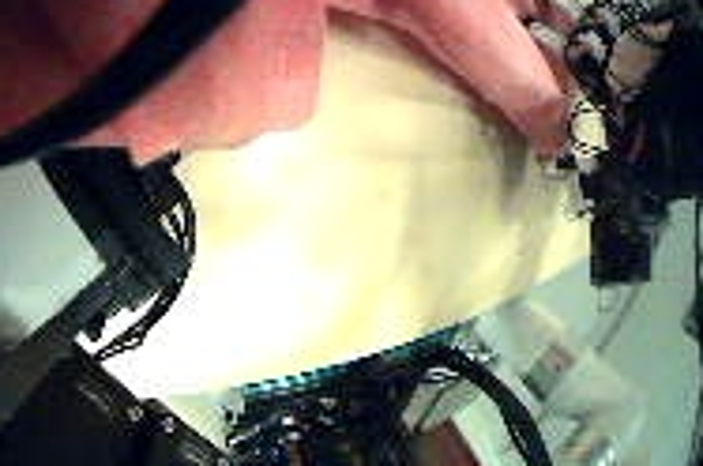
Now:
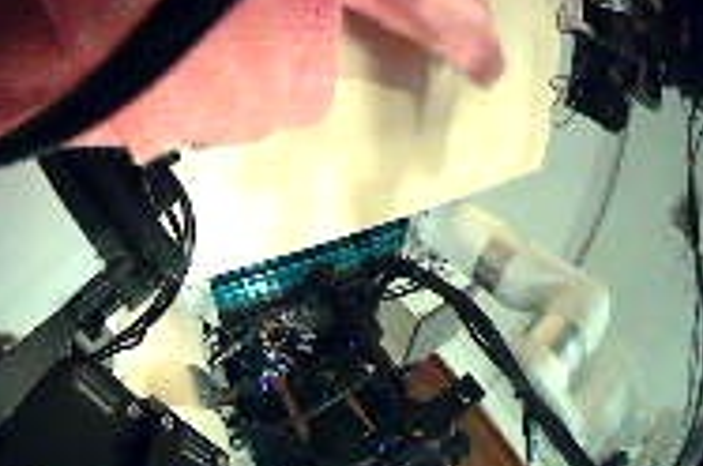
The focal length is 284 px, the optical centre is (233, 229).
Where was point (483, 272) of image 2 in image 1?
[537, 380]
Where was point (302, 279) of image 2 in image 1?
[345, 370]
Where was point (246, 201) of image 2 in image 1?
[310, 311]
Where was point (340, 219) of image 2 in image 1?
[408, 326]
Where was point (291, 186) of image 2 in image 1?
[367, 294]
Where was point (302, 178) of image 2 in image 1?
[382, 285]
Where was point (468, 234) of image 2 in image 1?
[526, 333]
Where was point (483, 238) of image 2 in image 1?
[542, 341]
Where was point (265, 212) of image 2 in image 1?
[329, 322]
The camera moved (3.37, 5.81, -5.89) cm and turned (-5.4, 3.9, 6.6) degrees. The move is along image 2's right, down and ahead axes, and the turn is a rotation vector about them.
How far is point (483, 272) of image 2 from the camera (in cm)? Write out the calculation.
Match in image 1: (537, 380)
Lens distortion: too large to triangulate
Depth ≈ 29.6 cm
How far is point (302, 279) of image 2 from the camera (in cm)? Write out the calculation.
Match in image 1: (345, 370)
Lens distortion: too large to triangulate
Depth ≈ 39.8 cm
